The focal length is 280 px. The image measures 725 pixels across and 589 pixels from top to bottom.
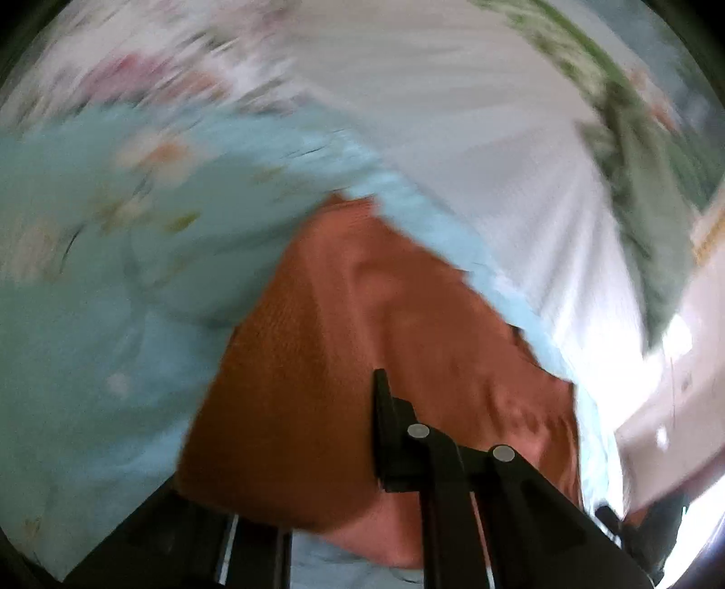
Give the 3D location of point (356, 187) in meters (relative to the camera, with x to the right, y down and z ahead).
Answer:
(0.000, -0.135, 0.307)

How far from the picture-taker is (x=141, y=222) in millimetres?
132

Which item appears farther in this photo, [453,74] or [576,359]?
[576,359]

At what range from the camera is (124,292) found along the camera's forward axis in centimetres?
10.7

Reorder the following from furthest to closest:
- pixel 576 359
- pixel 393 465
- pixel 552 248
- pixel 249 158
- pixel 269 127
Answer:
pixel 576 359, pixel 552 248, pixel 269 127, pixel 249 158, pixel 393 465

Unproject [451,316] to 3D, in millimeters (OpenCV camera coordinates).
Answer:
(95, 13, 269)

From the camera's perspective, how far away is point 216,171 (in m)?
0.20

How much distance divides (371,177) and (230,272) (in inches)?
9.92

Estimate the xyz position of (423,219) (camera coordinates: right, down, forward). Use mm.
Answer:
(90, -114, 360)

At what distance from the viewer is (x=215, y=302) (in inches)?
5.59

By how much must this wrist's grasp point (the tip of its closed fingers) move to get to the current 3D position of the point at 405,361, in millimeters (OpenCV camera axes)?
(37, 9, 76)

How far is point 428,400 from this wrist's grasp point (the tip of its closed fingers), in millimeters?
94

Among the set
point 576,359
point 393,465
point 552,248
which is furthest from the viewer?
point 576,359

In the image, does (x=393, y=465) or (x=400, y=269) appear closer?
(x=393, y=465)

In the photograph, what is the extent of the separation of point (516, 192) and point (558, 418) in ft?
1.14

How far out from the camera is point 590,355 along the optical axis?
0.47 metres

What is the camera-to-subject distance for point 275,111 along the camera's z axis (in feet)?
1.00

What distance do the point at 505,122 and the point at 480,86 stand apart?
0.07 metres

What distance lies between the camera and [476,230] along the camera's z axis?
0.42 m

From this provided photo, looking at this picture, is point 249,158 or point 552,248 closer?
point 249,158

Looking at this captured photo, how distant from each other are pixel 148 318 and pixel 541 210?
0.50 meters

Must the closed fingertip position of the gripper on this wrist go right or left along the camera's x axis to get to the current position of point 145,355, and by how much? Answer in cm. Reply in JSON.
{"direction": "left", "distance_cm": 9.8}

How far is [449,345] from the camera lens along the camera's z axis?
0.805 ft

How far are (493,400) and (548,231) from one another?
31.2cm

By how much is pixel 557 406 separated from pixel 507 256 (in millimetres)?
259

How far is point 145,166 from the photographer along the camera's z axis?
15.3 centimetres

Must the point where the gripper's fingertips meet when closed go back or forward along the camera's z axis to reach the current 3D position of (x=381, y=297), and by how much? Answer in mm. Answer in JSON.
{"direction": "forward", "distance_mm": 95}
